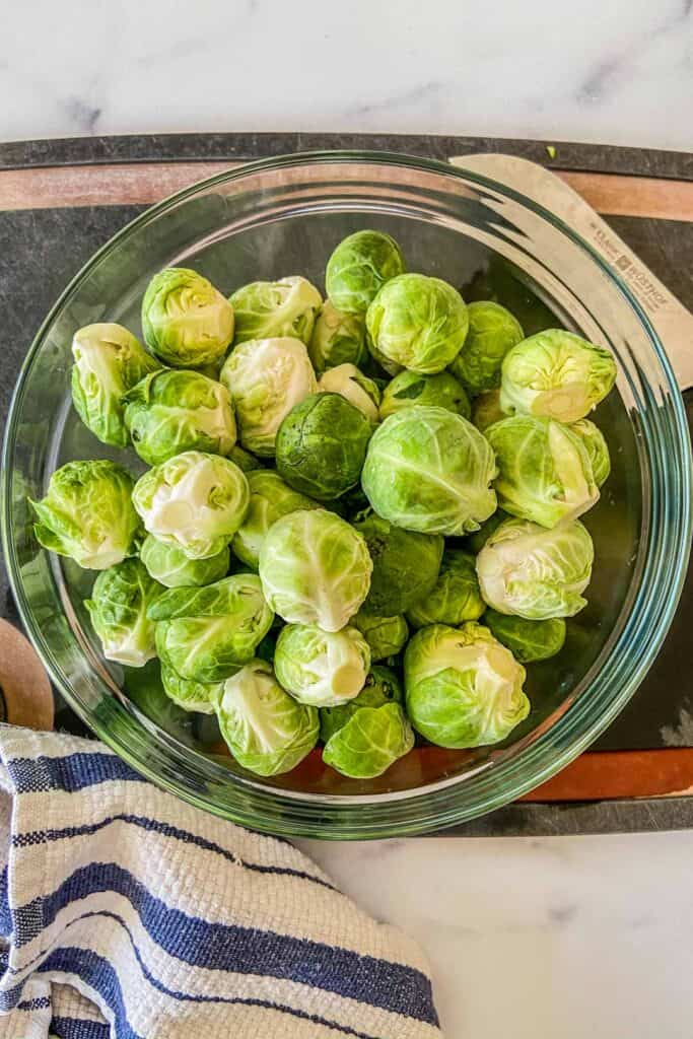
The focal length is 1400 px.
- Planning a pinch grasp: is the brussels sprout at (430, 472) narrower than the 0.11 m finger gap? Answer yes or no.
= Yes
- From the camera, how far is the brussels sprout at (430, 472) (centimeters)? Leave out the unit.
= 43.4
